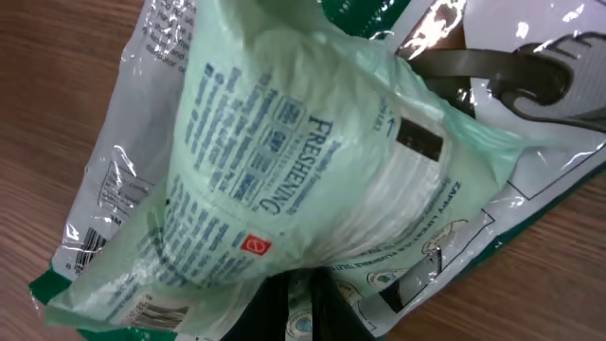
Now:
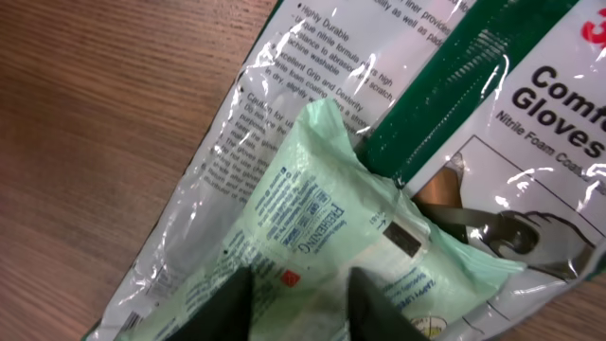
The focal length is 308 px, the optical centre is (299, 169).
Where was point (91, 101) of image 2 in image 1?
out of view
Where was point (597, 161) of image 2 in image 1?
out of view
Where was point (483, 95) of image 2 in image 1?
out of view
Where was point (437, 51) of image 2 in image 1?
out of view
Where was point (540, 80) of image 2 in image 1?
out of view
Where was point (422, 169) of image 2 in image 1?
[412, 1]
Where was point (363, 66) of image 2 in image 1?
out of view
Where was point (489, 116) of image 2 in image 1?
out of view
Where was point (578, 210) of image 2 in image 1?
out of view
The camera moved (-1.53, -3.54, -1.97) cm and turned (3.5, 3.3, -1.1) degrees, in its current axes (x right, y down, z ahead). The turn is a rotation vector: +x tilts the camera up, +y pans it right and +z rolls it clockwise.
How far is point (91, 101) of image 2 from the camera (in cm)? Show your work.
Match in image 1: out of view, so can't triangulate
Depth by eye ≈ 14.9 cm
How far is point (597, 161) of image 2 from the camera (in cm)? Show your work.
Match in image 1: out of view, so can't triangulate
Depth by eye ≈ 8.5 cm
